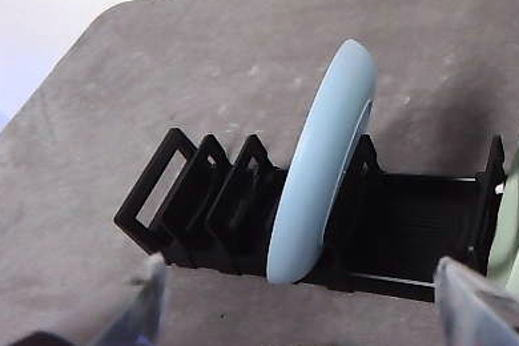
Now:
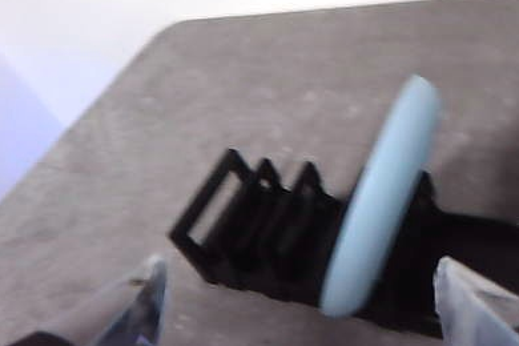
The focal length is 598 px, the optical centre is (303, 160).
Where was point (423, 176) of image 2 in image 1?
[362, 139]
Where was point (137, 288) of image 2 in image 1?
on the gripper
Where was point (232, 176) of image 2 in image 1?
[179, 156]
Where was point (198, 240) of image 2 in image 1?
[147, 222]
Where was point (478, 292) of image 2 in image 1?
on the gripper
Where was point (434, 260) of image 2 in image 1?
[381, 221]
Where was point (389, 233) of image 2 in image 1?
[327, 196]
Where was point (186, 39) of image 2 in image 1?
[127, 21]
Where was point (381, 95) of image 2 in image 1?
[324, 64]
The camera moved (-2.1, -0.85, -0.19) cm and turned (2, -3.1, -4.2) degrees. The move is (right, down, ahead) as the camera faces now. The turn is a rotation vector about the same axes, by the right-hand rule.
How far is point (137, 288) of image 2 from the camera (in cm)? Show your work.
Match in image 1: it moves with the camera, so can't triangulate
Depth by eye ≈ 11.1 cm
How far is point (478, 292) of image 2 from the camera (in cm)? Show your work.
Match in image 1: it moves with the camera, so can't triangulate
Depth by eye ≈ 11.2 cm
